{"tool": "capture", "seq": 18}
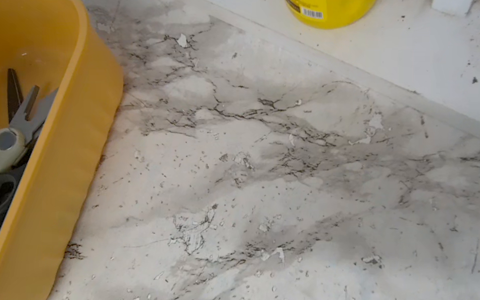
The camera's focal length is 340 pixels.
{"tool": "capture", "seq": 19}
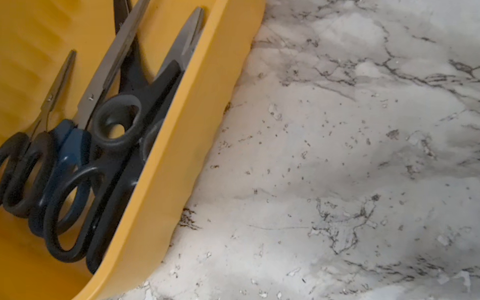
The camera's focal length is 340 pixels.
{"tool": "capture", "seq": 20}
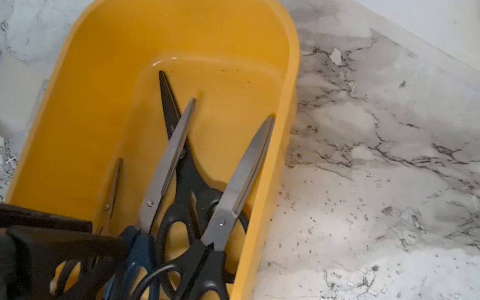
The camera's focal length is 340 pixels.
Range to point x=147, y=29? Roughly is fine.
Approx. 27 cm
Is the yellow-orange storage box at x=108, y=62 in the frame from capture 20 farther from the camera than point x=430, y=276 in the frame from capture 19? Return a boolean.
True
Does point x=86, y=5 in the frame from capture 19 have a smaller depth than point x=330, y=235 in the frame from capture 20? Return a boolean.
False
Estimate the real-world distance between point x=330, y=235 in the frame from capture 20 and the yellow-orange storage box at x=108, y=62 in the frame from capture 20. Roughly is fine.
Approx. 20 cm
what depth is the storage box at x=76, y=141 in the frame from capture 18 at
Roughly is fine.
Approx. 25 cm
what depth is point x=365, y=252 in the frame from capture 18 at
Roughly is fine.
Approx. 21 cm
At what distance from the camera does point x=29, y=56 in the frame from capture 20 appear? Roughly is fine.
Approx. 36 cm
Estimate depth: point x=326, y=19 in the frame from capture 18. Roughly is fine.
Approx. 24 cm
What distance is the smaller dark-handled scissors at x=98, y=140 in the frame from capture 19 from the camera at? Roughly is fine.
Approx. 20 cm
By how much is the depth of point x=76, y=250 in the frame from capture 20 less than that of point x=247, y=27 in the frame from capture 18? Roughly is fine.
11 cm
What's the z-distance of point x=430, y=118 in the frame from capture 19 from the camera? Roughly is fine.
Approx. 19 cm
